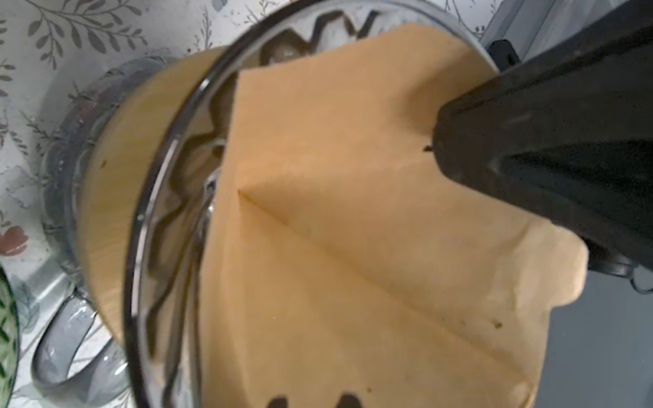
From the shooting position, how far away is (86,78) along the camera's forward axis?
0.731 feet

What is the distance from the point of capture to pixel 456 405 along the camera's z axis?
0.448 feet

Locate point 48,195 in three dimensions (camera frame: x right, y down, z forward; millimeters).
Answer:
(-120, -4, 219)

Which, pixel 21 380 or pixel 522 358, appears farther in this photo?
pixel 21 380

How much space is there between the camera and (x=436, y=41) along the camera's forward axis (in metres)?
0.12

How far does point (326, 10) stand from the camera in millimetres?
100

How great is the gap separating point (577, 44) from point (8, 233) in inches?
8.53

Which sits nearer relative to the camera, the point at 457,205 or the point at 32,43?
the point at 457,205

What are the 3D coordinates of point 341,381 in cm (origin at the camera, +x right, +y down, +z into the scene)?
(0.3, 3.9, 13.2)

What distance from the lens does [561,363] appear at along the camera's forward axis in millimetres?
479

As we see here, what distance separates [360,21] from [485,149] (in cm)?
3.9

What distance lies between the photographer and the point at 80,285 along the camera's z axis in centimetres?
23.0

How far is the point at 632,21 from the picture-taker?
9.9cm

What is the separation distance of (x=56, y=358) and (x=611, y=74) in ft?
0.77

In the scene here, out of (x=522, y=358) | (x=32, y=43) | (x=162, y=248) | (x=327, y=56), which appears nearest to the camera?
(x=162, y=248)

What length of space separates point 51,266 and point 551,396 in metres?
0.42

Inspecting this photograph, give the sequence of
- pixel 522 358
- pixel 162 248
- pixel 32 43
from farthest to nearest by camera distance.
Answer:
pixel 32 43 → pixel 522 358 → pixel 162 248

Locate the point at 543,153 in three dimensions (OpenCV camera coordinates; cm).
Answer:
(5.0, -1.2, 12.0)

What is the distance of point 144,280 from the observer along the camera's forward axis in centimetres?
8.4

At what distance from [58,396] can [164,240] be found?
17.9 centimetres

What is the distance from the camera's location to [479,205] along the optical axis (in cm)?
14.4

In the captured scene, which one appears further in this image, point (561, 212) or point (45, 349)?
point (45, 349)
